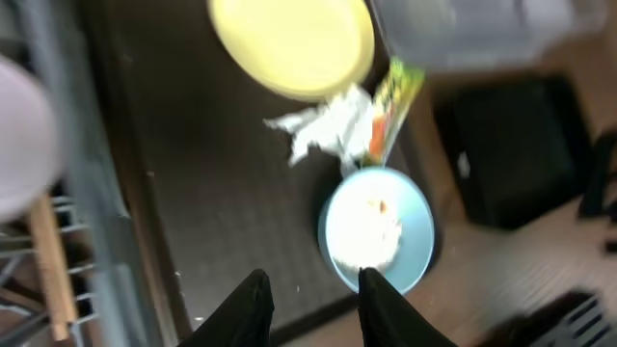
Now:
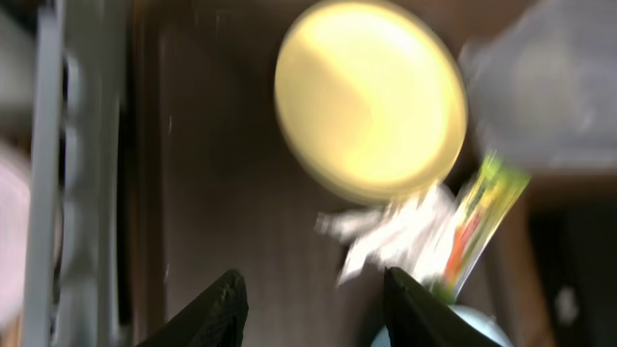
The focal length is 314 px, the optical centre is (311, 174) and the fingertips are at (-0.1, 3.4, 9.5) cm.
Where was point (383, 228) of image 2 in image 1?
[318, 121]
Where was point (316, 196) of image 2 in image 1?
[260, 106]
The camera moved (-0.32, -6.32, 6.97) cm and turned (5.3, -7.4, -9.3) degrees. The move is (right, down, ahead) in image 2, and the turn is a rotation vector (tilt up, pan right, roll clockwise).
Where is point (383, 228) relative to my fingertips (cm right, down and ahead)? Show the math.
In image 1: (318, 121)
Lens distortion: small
With the camera's turn undone = (318, 121) rotated by (-5.3, 7.4, 9.3) degrees = (365, 155)
Parallax in y = 155 − 228 = -73 px
Pixels from centre = 155 − 174 = -19 px
Depth = (focal length × move down − pixels from centre × move ahead) ÷ parallax = (314 × (-6.32) − (-19) × 6.97) ÷ (-73) = (-1984.48 − (-132.43)) ÷ (-73) = -1852.05 ÷ (-73) = 25.4 cm
Right of the camera = (x − centre x) × depth ÷ focal length = (383 − 311) × 25.4 ÷ 314 = 5.8 cm
Down from the camera = (y − centre y) × depth ÷ focal length = (228 − 174) × 25.4 ÷ 314 = 4.4 cm
Offset = (right, down, depth) − fingertips = (5.8, 4.4, 25.4) − (-0.1, 3.4, 9.5) = (5.9, 1.0, 15.9) cm
Between the fingers? no
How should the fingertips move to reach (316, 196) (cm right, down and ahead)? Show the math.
In image 1: (260, 106)
Lens distortion: small
With the camera's turn undone = (260, 106) rotated by (-5.3, 7.4, 9.3) degrees = (310, 132)
Parallax in y = 132 − 196 = -64 px
Pixels from centre = 132 − 174 = -42 px
Depth = (focal length × move down − pixels from centre × move ahead) ÷ parallax = (314 × (-6.32) − (-42) × 6.97) ÷ (-64) = (-1984.48 − (-292.74)) ÷ (-64) = -1691.74 ÷ (-64) = 26.4 cm
Right of the camera = (x − centre x) × depth ÷ focal length = (316 − 311) × 26.4 ÷ 314 = 0.4 cm
Down from the camera = (y − centre y) × depth ÷ focal length = (196 − 174) × 26.4 ÷ 314 = 1.8 cm
Offset = (right, down, depth) − fingertips = (0.4, 1.8, 26.4) − (-0.1, 3.4, 9.5) = (0.5, -1.6, 16.9) cm
Between the fingers? no
